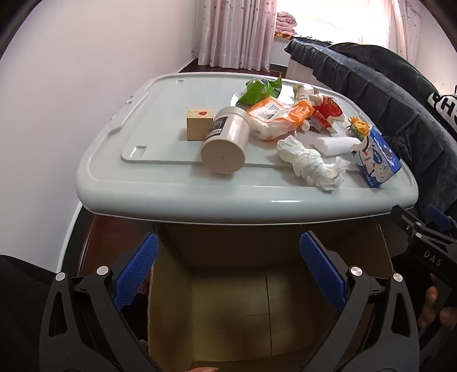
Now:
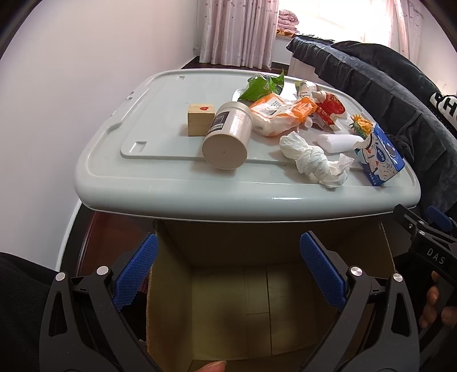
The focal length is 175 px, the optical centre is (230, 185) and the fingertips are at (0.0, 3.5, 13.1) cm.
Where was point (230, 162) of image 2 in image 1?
[229, 167]
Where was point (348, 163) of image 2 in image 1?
[344, 166]
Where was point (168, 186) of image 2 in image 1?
[169, 190]
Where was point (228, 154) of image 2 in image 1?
[227, 158]
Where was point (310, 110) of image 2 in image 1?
[307, 114]
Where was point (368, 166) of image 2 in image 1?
[365, 168]
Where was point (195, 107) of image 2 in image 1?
[194, 112]
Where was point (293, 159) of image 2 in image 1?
[290, 162]
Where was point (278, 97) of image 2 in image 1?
[275, 100]
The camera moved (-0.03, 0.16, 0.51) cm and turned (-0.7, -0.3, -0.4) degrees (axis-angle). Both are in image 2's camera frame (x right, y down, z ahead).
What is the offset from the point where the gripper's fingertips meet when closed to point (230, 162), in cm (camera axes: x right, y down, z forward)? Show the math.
Same point in image 1: (229, 167)
Lens distortion: small
Corrected for the turn = (229, 167) rotated by (0.7, 0.3, 0.4) degrees = (230, 165)
Shift in y = 165 - 162 = 3 px, too small to triangulate
Depth: about 18.0 cm
Right of the camera = (x - centre x) * depth / focal length = (230 - 230) * 18.0 / 175 = 0.0 cm
Down from the camera = (y - centre y) * depth / focal length = (162 - 185) * 18.0 / 175 = -2.4 cm
Offset = (right, down, depth) - fingertips = (0.0, -2.4, 18.0) - (0.0, 3.5, 13.1) = (0.0, -5.9, 4.9) cm
Between the fingers? no
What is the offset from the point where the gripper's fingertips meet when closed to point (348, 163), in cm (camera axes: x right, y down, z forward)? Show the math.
Same point in image 1: (344, 166)
Lens distortion: too large to triangulate
Depth: about 15.9 cm
Right of the camera: about 13.0 cm
Down from the camera: about -2.4 cm
Offset = (right, down, depth) - fingertips = (13.0, -2.4, 15.9) - (0.0, 3.5, 13.1) = (13.0, -5.9, 2.8) cm
Between the fingers? no
